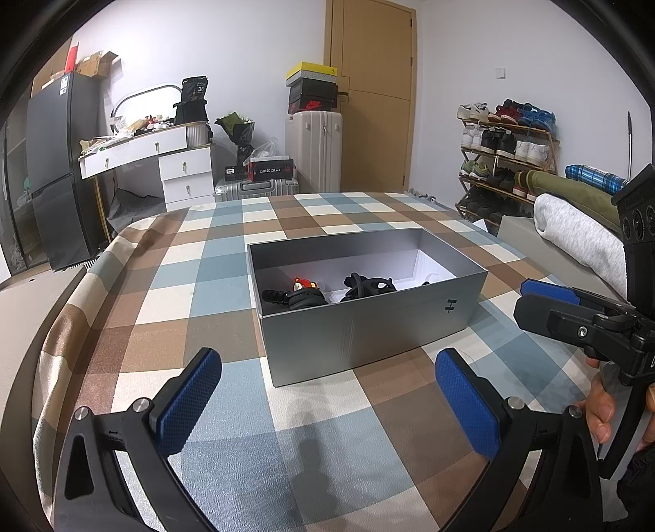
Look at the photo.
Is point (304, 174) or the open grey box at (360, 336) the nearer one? The open grey box at (360, 336)
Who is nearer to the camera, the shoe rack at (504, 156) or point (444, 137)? The shoe rack at (504, 156)
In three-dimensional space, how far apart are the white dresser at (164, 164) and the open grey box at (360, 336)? About 1575 millimeters
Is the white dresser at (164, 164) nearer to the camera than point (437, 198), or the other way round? The white dresser at (164, 164)
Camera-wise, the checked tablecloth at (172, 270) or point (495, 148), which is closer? The checked tablecloth at (172, 270)
